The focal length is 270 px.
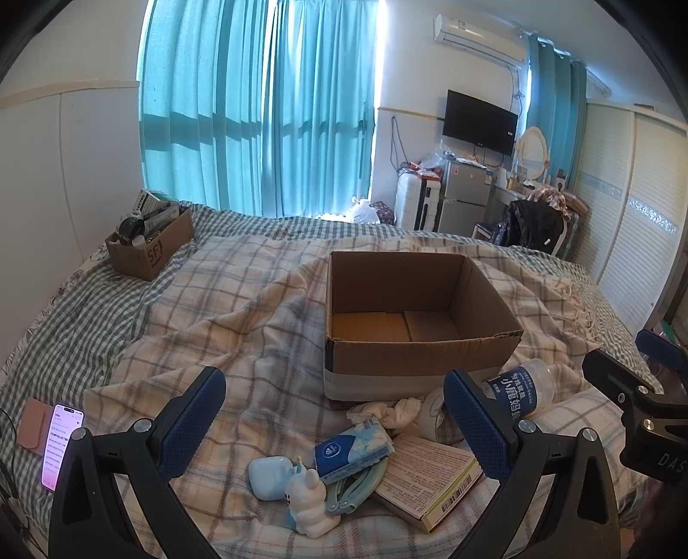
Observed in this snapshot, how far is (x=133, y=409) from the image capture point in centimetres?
22.7

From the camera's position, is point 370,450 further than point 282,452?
No

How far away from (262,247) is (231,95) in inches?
51.89

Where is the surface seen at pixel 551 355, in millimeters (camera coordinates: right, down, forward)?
(368, 103, 325)

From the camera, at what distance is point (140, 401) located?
23.6 centimetres

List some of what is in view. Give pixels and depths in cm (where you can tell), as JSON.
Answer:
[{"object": "lit phone", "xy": [60, 445]}, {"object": "green clip", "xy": [357, 488], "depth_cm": 18.4}, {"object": "crumpled tissue", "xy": [394, 411], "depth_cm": 24.9}, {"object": "barcode", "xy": [452, 498], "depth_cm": 14.2}, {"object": "pale blue earbud case", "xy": [270, 476], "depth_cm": 21.3}, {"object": "tissue pack", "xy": [353, 449], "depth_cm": 21.1}]

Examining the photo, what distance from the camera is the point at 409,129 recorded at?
6.081 feet

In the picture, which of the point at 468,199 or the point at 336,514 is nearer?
the point at 336,514

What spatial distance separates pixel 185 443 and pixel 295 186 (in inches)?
97.28

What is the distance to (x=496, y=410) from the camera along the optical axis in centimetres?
6.9

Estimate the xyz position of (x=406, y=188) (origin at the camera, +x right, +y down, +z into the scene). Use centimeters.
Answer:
(53.5, -78.1, 178.9)

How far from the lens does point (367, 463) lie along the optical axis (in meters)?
0.20

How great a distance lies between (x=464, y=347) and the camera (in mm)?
228

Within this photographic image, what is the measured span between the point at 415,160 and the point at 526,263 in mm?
1807

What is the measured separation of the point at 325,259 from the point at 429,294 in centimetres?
19.9

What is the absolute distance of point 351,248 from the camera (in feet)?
1.84

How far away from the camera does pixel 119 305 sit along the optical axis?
39.4cm
